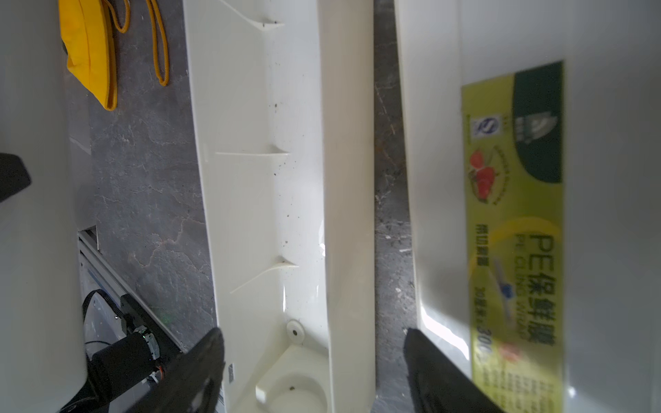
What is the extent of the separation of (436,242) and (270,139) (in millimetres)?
136

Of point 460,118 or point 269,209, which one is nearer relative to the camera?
point 460,118

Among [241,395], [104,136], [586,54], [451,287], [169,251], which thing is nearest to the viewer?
[586,54]

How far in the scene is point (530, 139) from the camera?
84mm

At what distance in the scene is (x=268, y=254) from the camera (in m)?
0.186

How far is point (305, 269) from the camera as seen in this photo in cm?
18.6

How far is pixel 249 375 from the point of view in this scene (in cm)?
17.5

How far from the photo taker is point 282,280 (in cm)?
20.0

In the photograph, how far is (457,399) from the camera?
0.202 ft

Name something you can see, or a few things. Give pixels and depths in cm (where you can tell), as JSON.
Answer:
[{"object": "lid", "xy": [436, 178], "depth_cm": 10.1}, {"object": "yellow-green label", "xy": [518, 232], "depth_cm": 9.0}, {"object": "yellow cloth", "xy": [89, 54], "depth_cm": 30.1}, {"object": "open dispenser", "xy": [250, 196], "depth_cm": 16.9}, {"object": "blurred roll", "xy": [32, 89]}]

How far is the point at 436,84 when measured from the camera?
0.096 meters

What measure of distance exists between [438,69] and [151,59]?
308mm

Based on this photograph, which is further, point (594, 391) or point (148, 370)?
point (148, 370)

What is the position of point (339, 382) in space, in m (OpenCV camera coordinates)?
(0.010, 0.085, 0.120)

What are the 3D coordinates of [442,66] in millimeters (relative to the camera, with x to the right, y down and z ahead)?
(49, -53, 94)

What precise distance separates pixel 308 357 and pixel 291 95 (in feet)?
0.629

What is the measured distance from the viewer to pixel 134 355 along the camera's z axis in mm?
319

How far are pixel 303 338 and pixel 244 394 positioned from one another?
5.5 cm
